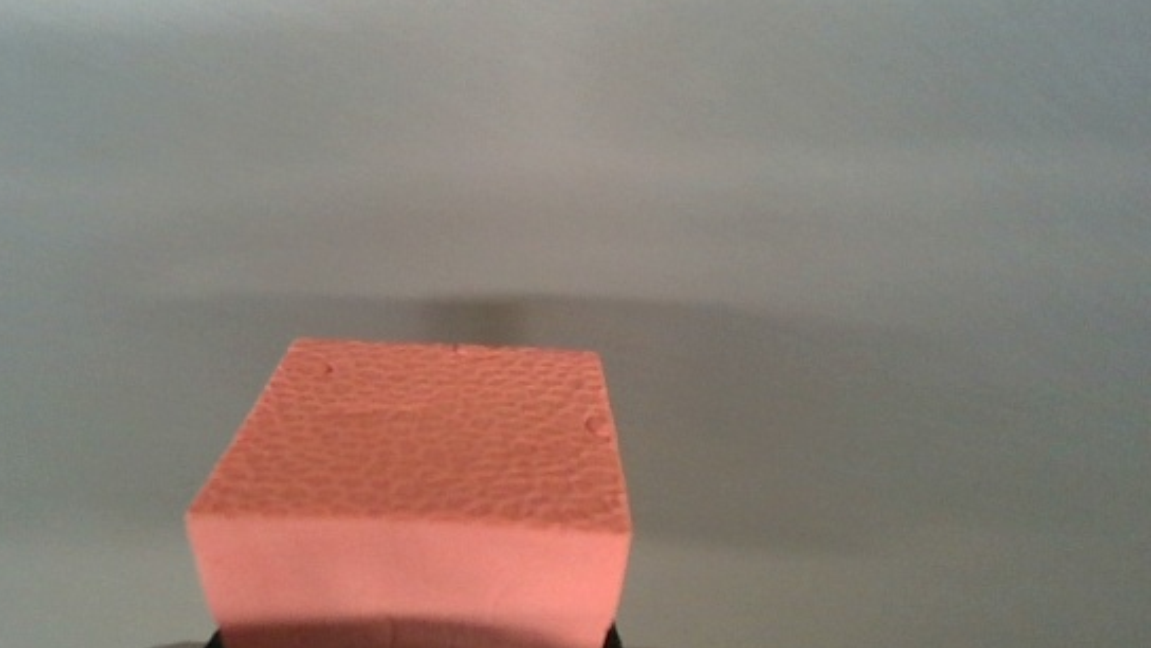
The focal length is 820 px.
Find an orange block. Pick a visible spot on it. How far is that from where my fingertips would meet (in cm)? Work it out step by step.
Where the fingertips would meet: at (429, 637), depth ≈ 16.4 cm
Orange block: at (411, 519), depth ≈ 10.7 cm
Forward = object depth - fingertip depth = 10.7 - 16.4 = -5.7 cm
Right of the fingertips ≈ 0.1 cm
Down from the fingertips ≈ -3.7 cm
Straight-line distance = √(forward² + right² + down²) = √((-5.7)² + 0.1² + (-3.7)²) = 6.8 cm
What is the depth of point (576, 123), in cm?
18.3
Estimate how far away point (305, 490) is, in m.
0.112
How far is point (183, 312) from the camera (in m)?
0.213
